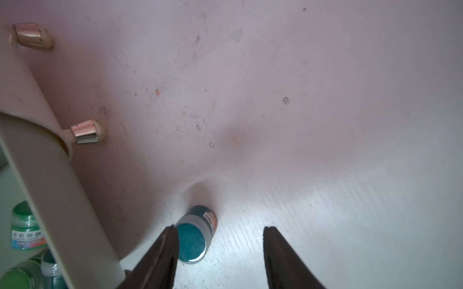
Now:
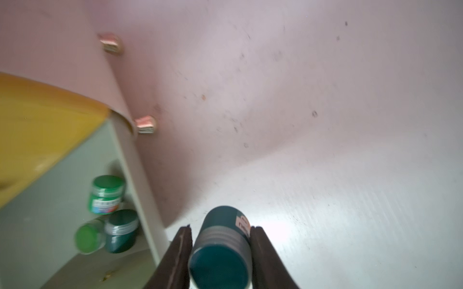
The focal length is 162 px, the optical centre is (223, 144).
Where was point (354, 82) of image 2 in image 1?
[327, 59]
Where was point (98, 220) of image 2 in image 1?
[33, 259]
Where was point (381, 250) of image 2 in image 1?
[371, 250]
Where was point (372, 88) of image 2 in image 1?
[347, 65]
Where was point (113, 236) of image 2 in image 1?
[53, 278]
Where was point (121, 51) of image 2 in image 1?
[49, 45]
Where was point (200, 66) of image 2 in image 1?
[150, 54]
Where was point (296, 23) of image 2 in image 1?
out of view
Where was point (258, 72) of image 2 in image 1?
[218, 57]
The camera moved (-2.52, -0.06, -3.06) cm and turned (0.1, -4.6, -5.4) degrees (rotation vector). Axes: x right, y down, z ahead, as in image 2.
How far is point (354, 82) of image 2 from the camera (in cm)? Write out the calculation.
Match in image 1: (327, 59)
Lens distortion: small, but non-square pixels can throw off triangulation
Estimated depth: about 16.3 cm
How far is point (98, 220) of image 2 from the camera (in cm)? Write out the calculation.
Match in image 1: (33, 259)
Lens distortion: small, but non-square pixels can throw off triangulation
Estimated depth: about 20.3 cm
